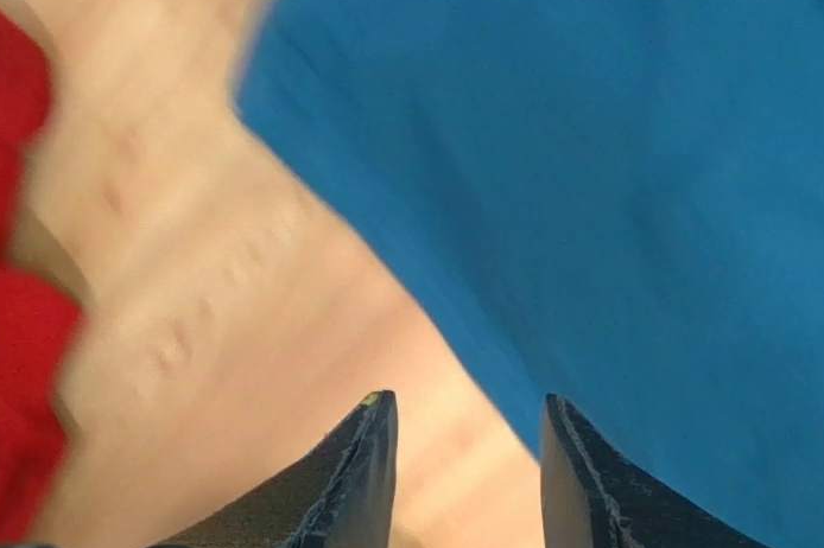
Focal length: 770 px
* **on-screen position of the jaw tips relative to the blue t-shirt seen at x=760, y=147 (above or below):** Below.
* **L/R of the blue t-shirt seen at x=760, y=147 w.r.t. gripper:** Right.
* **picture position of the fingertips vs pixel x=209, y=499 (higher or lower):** Higher.
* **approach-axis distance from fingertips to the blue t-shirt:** 17 cm.
